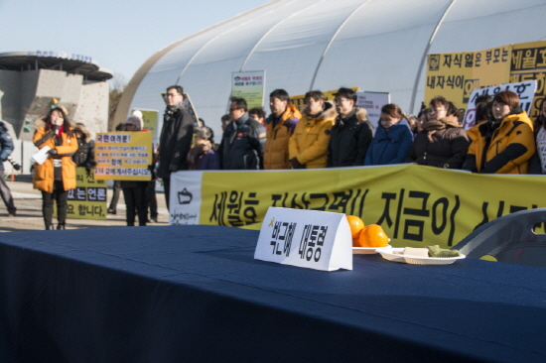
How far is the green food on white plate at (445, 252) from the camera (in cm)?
202.9
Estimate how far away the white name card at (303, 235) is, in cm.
190.4
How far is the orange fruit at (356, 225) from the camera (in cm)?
229.5
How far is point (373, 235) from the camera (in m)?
2.218
